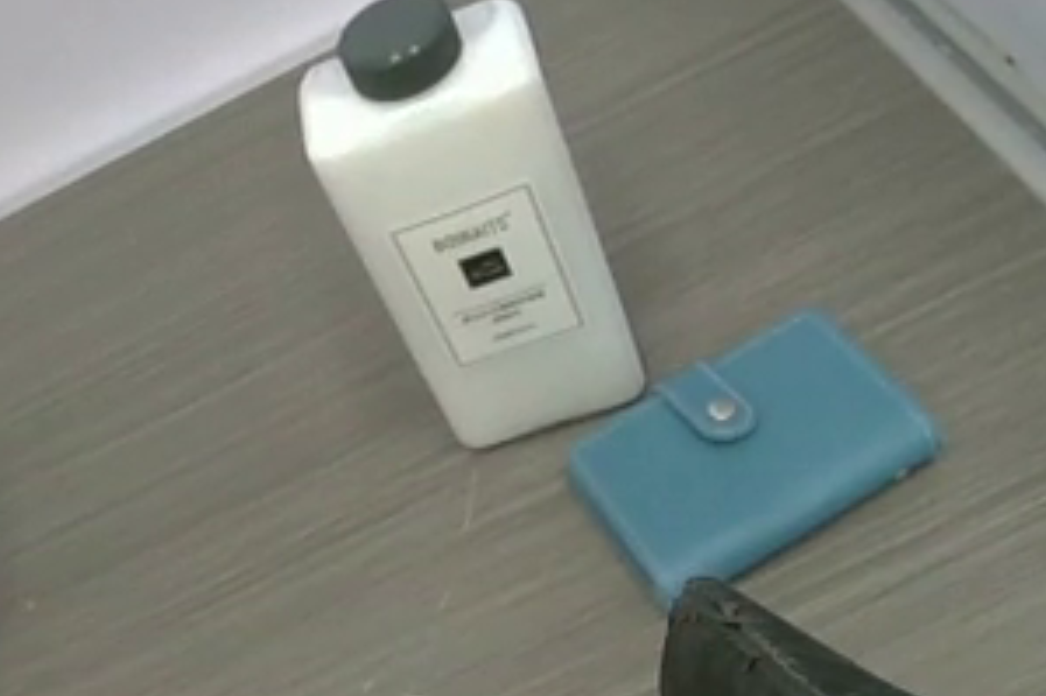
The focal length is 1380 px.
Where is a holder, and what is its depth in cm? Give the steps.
Pixel: (753, 452)
Opposite edges: (610, 536), (880, 368)
Size in pixels = √((880 − 610)² + (536 − 368)²) = 318 px
Real size ≈ 10.7 cm
Depth = focal length × real size ÷ size in pixels = 1380 × 10.7 ÷ 318 = 46.4 cm
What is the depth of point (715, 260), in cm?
53.9
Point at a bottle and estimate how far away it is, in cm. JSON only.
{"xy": [470, 222], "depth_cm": 43.2}
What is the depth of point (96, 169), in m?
0.741
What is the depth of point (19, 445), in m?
0.629
